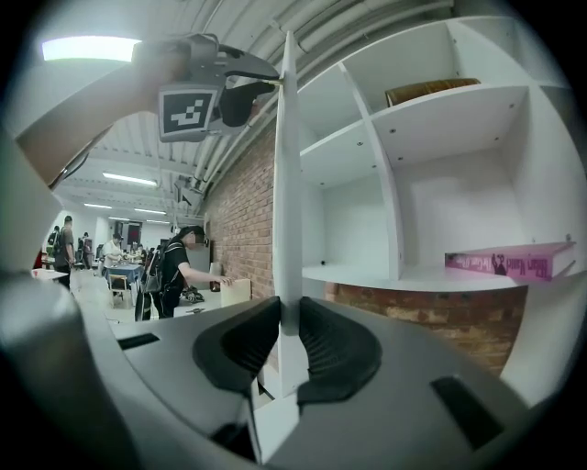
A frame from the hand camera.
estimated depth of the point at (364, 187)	443 millimetres
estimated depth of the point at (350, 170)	412 millimetres
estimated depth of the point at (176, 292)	1071 millimetres
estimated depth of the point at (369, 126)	210 millimetres
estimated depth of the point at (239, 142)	1463 millimetres
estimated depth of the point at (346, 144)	298 millimetres
